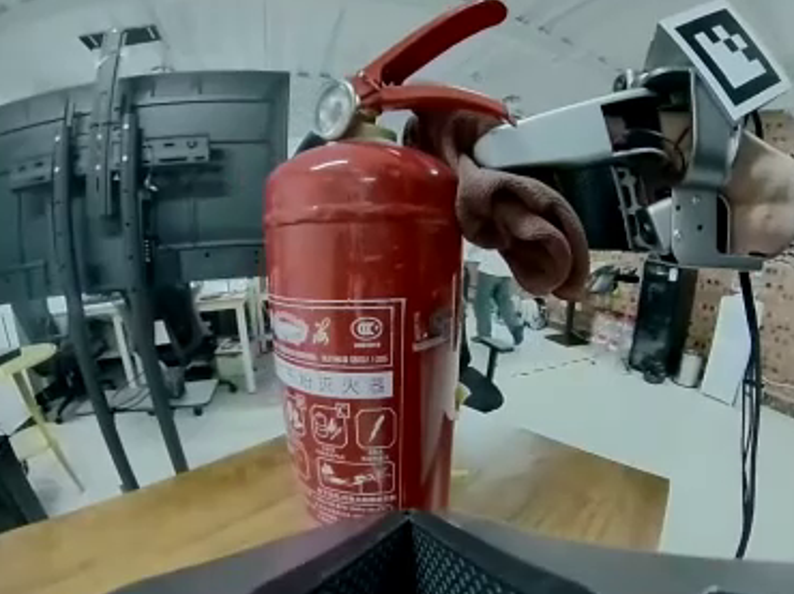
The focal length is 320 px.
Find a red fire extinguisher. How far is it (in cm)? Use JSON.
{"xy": [361, 232], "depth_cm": 14.9}
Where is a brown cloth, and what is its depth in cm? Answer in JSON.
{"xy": [518, 215], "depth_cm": 16.1}
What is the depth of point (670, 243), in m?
0.149
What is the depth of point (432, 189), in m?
0.156
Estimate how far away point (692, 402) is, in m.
2.118
